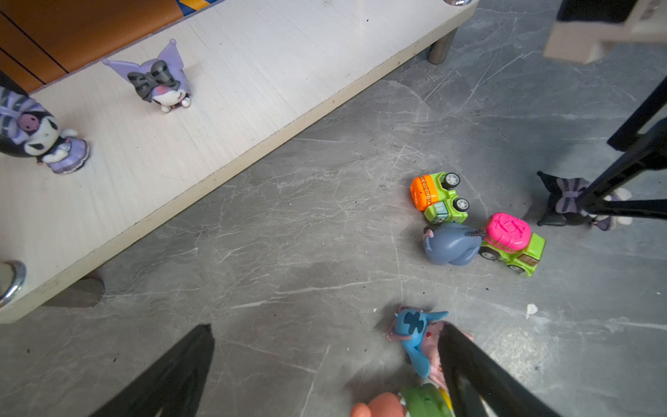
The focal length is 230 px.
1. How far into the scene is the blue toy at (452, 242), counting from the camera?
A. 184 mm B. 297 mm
A
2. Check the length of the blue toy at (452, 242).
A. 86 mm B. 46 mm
B
